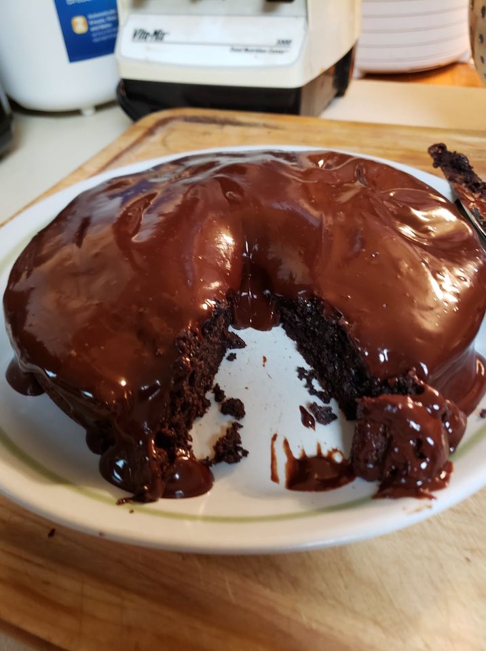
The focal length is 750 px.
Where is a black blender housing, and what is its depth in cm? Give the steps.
Location: (237, 95)
Edge pixels: (119, 100), (347, 87)
Size in pixels = √((347 − 119)² + (100 − 87)²) = 228 px
Real size ≈ 19.7 cm
Distance from the camera = focal length × real size / size in pixels = 750 × 19.7 / 228 = 64.8 cm
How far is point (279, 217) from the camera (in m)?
0.41
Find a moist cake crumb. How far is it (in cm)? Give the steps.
Location: (229, 446)
Edge pixels: (224, 461), (238, 422)
Size in pixels = √((238 − 224)² + (461 − 422)²) = 41 px
Real size ≈ 2.1 cm
Distance from the camera = focal length × real size / size in pixels = 750 × 2.1 / 41 = 38.4 cm
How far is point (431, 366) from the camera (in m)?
0.35
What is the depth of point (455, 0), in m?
0.70
